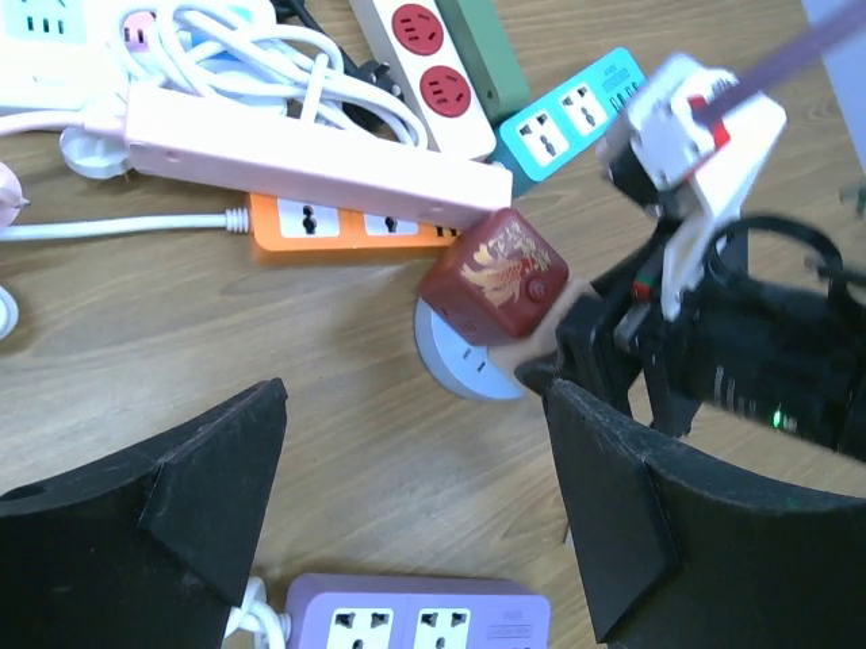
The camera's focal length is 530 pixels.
**To avoid crossing, the arm entering from the image's left edge should take which object, the purple power strip or the red cube socket?
A) the purple power strip B) the red cube socket**
A) the purple power strip

**If y counts upward from the bottom of the image, does max(y of the purple power strip, y of the red cube socket) equal the y of the purple power strip?
A) no B) yes**
A) no

**From the camera's view, to which side is the gripper displaced from the red cube socket, left or right?
A) right B) left**
B) left

